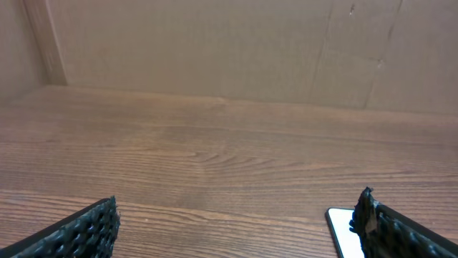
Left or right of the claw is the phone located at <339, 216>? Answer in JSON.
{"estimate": "right"}
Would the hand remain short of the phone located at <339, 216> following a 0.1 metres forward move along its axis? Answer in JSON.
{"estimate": true}
